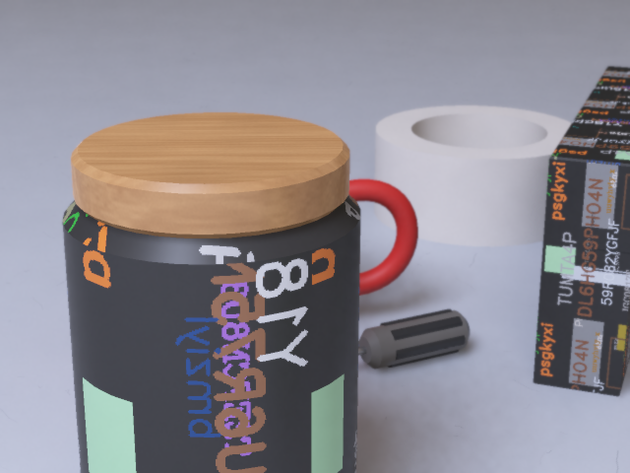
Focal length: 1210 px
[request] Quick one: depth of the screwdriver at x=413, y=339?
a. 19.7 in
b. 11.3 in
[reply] a.
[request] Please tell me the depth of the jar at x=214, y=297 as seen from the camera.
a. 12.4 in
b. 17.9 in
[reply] a.
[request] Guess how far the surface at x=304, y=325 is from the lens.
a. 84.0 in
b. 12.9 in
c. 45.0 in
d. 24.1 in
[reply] b.
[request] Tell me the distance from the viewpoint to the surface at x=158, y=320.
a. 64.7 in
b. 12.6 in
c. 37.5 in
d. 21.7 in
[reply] b.
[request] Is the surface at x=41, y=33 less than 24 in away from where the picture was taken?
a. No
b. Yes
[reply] a.
